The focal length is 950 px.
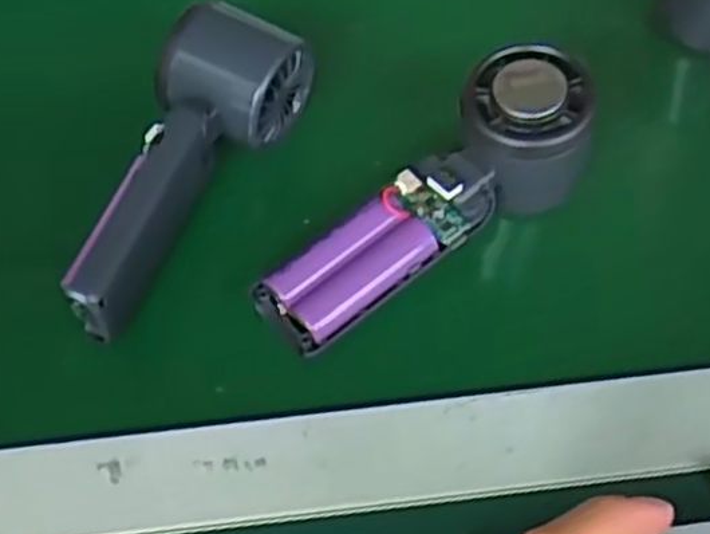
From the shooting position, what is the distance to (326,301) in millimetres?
381

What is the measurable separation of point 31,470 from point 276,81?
19.2cm

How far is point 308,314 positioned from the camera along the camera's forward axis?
1.235 feet

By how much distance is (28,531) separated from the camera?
34.2 centimetres

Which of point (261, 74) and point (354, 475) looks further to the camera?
point (261, 74)

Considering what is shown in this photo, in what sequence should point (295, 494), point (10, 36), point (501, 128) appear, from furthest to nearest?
point (10, 36) → point (501, 128) → point (295, 494)

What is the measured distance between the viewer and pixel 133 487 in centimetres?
35.1

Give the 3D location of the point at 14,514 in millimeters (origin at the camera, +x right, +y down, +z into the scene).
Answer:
(-126, 91, 343)

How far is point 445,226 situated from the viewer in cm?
39.5

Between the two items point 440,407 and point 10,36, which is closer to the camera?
point 440,407

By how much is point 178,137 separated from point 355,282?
9.6 cm

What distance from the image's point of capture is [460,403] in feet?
1.209

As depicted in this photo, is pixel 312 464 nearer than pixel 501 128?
Yes

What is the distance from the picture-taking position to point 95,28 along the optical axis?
697 mm

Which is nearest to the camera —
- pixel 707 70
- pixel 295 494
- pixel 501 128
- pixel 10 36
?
pixel 295 494

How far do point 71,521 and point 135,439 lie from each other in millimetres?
38

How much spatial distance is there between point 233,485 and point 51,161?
0.418m

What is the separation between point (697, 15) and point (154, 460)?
1.101 feet

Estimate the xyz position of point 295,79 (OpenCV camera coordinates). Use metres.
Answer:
(-0.028, -0.086, 0.439)

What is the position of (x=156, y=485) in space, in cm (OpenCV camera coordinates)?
(-7.5, 8.2, 35.1)

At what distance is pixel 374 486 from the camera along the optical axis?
35.2 cm

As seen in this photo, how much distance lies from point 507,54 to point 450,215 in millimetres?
72

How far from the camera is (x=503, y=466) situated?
0.359 meters
